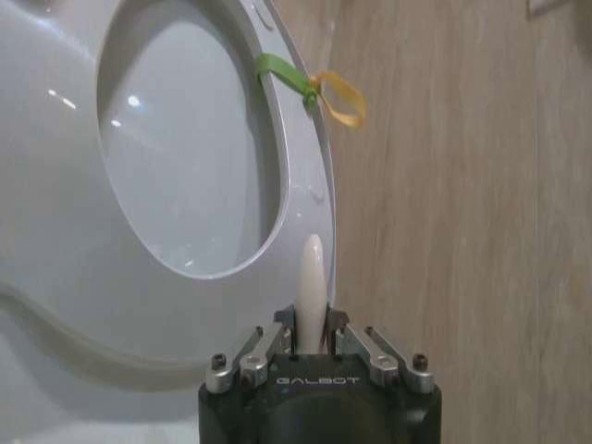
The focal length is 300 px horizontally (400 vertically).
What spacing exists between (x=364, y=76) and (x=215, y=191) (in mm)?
674

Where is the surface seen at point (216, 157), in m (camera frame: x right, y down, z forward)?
(-0.102, -0.063, 0.386)

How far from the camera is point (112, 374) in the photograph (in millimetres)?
256

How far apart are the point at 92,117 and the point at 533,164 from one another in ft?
2.113

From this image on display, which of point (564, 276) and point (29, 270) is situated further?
point (564, 276)

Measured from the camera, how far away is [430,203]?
0.642 m

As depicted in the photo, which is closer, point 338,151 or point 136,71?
point 136,71

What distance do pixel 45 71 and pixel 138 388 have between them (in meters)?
0.204

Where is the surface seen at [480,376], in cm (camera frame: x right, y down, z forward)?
(31.0, 19.4, 49.6)

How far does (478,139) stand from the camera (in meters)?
0.603

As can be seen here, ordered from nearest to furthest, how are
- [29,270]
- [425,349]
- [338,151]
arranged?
[29,270] → [425,349] → [338,151]

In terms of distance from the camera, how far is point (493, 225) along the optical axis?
0.542 metres

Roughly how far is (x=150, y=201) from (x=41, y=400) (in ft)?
0.500

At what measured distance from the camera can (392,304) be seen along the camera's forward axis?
0.645 meters

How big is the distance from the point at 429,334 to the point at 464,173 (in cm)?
25.4

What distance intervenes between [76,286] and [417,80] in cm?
77.3

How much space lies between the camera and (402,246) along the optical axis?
663 mm

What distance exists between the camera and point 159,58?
0.353m

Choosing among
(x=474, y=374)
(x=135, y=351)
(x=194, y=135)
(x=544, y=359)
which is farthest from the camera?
(x=474, y=374)

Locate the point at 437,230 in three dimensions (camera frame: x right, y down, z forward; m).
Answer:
(0.291, 0.012, 0.617)

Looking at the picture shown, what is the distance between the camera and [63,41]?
219 mm

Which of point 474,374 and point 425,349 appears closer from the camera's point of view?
point 474,374

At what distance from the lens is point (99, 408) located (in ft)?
0.820
